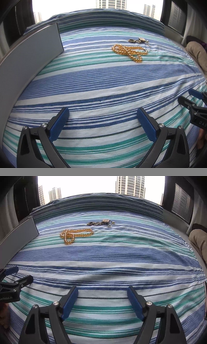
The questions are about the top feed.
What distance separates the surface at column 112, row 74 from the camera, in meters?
roughly 0.151 meters
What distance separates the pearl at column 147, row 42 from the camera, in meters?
roughly 0.266 meters
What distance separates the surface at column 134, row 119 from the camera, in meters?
roughly 0.101 meters
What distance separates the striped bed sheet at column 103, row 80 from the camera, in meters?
roughly 0.143 meters
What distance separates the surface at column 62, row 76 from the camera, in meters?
roughly 0.148 meters
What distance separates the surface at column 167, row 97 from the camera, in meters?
roughly 0.118 meters
